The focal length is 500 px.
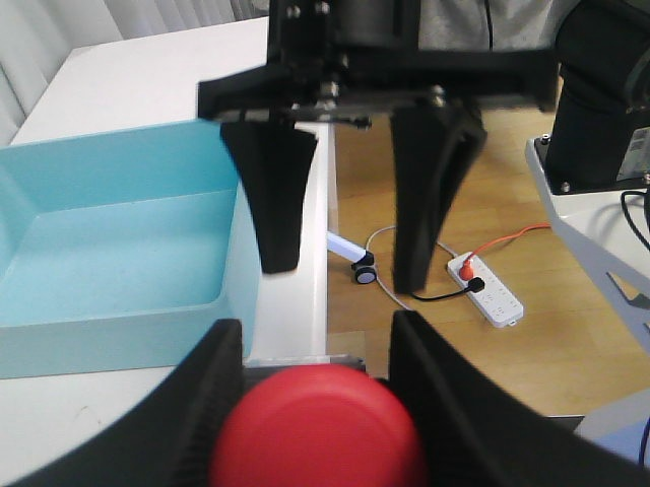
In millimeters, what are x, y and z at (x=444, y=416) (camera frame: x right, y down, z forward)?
(19, 31, 79)

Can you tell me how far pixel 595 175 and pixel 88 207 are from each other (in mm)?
552

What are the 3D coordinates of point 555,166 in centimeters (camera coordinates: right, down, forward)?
(21.4, -5.1, 46.9)

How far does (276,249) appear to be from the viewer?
0.724 feet

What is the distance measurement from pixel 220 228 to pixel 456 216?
109.3cm

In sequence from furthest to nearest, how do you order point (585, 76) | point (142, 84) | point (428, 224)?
point (142, 84)
point (585, 76)
point (428, 224)

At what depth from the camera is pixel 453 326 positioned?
1267 millimetres

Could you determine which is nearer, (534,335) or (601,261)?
(601,261)

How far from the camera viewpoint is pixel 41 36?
2.596 feet

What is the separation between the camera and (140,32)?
38.16 inches

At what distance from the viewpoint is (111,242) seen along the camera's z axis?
22.20 inches

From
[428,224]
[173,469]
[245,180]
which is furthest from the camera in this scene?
[245,180]

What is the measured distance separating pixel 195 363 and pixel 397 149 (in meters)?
0.123

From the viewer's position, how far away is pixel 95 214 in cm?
59.9

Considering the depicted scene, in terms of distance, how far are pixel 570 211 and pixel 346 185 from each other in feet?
4.166

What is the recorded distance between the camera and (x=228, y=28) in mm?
871

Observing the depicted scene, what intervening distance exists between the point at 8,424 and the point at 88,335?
0.444ft

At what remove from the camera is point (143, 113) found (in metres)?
0.729

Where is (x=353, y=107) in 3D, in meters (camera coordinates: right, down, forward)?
(0.012, -0.048, 0.209)

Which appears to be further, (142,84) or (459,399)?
(142,84)

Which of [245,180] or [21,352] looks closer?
[245,180]

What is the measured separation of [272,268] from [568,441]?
0.537 feet

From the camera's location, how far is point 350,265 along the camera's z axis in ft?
4.819
